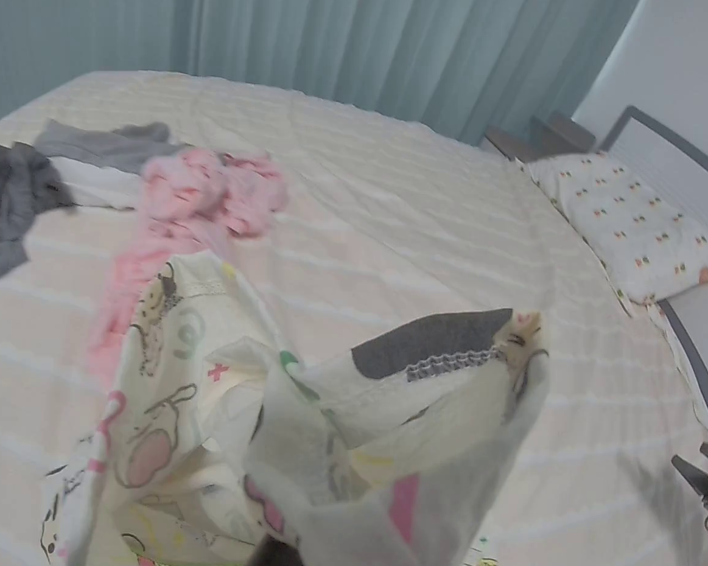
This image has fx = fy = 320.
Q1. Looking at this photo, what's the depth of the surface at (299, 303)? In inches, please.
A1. Its depth is about 14 inches.

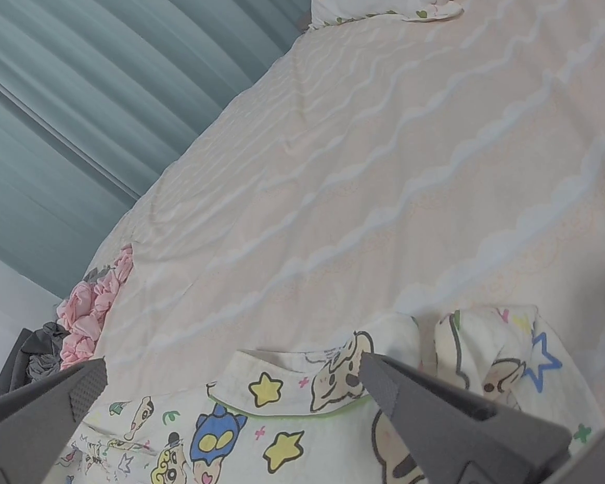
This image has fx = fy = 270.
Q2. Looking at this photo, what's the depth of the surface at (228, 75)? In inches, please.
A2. Its depth is about 45 inches.

